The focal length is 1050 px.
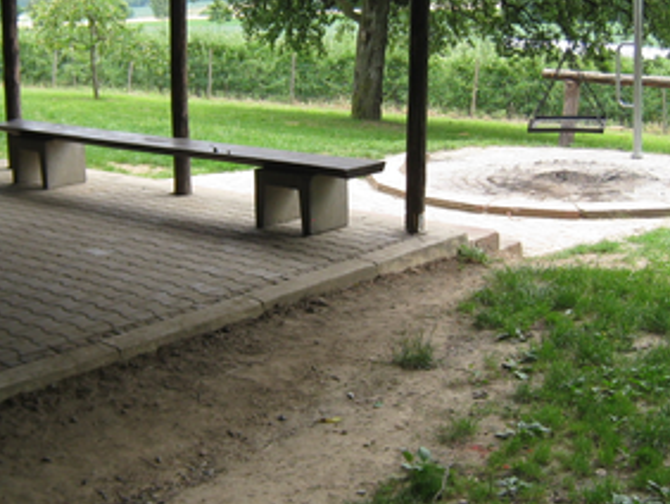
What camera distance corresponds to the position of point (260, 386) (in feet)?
16.1

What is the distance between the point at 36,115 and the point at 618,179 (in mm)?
9656

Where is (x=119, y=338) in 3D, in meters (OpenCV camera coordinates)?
(-1.06, 0.43, 5.17)

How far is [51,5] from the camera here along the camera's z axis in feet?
71.2

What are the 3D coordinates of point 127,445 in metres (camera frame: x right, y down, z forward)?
(-0.85, 0.78, 4.27)

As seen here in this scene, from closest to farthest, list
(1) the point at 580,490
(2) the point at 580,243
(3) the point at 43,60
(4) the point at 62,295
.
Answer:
(1) the point at 580,490 → (4) the point at 62,295 → (2) the point at 580,243 → (3) the point at 43,60

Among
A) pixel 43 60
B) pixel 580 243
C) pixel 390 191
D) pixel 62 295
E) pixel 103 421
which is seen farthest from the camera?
pixel 43 60

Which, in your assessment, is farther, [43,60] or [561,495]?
[43,60]

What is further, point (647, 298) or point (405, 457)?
point (647, 298)

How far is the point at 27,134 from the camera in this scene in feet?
29.2

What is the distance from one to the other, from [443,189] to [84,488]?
247 inches

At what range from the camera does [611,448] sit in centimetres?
405

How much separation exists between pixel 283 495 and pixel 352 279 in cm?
269

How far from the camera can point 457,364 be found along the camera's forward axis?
16.9ft

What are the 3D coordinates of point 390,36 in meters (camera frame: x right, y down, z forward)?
(1.16, -4.46, 21.56)

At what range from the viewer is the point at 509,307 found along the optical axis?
233 inches

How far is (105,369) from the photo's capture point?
4.96 metres

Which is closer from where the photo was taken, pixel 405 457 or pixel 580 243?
pixel 405 457

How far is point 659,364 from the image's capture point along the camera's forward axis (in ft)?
16.2

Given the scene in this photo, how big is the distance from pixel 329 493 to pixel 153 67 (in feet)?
77.1

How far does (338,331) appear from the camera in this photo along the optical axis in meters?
5.64

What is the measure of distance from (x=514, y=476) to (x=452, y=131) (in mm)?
14639

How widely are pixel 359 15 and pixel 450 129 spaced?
2.70 meters
